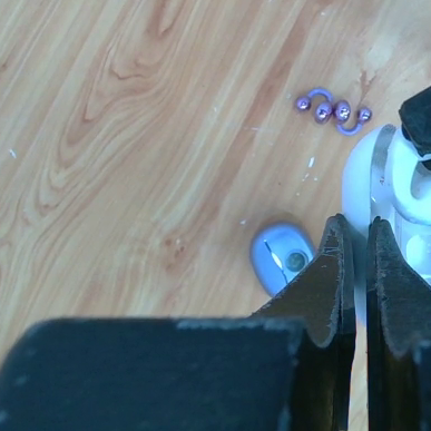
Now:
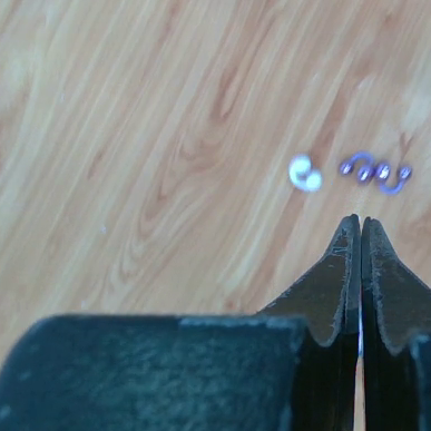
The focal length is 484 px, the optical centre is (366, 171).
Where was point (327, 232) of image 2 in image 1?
[279, 170]
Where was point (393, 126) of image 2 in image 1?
[355, 63]
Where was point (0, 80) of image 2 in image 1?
out of view
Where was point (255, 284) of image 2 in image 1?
[197, 222]
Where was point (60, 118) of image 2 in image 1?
out of view
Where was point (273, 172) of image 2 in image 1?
[221, 101]
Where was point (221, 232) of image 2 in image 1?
[158, 164]
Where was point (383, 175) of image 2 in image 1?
[343, 115]
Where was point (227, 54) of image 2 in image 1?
out of view
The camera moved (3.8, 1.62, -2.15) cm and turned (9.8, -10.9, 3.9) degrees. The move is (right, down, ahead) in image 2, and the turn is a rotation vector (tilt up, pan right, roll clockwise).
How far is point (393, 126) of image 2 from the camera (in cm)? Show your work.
In image 1: (355, 63)
Lens distortion: small
With the camera's turn undone = (355, 63) rotated by (-9.8, 10.9, -3.9) degrees = (443, 145)
Disparity in x = 443 - 393 = 50 px
Pixels from centre = 443 - 366 = 77 px
Depth = (focal length * move right - pixels from centre * move ahead) / disparity = (484 * 3.8 - 77 * (-2.15)) / 50 = (1839.2 - (-165.55)) / 50 = 2004.75 / 50 = 40.1 cm
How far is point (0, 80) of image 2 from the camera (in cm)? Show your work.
In image 1: out of view, so can't triangulate
Depth by eye ≈ 43.5 cm
